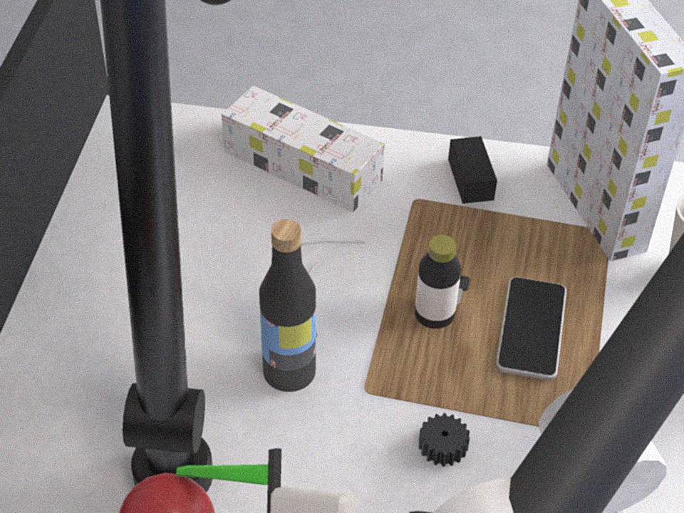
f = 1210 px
Question: Find the depth of the bottle at <437, 283>.
Answer: approx. 1.36 m

Question: is the camera less than 3.3 m away from the box at <303, 148>
Answer: yes

Question: Given the block at <472, 169> and point <110, 76>, return the one closer to the camera.
Answer: point <110, 76>

Question: Find the depth of the phone at <531, 328>.
Answer: approx. 1.41 m

Question: Could you check if point <610, 203> is closer to the camera than 3.1 m?
Answer: yes

Question: Now determine: point <655, 509> or point <57, 277>, which is farther from the camera?
Answer: point <57, 277>

Question: Depth to point <615, 120>, please.
Answer: approx. 1.40 m

Question: When you look at this photo, can you tell me which of the two, point <483, 18> or point <379, 204>, is positioned farther away from the camera that took it?
Answer: point <483, 18>

